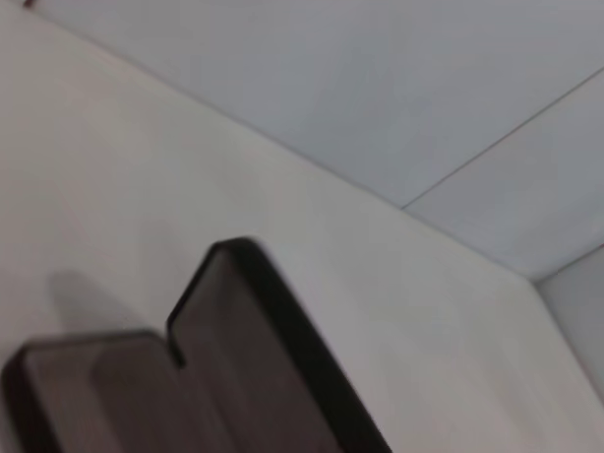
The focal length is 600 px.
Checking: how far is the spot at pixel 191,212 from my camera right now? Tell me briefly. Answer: I'd estimate 32.7 cm.
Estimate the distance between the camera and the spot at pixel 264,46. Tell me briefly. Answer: It's about 38.1 cm away.
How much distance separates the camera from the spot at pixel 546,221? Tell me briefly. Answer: Somewhere near 71.6 cm.
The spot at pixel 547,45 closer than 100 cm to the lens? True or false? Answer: True
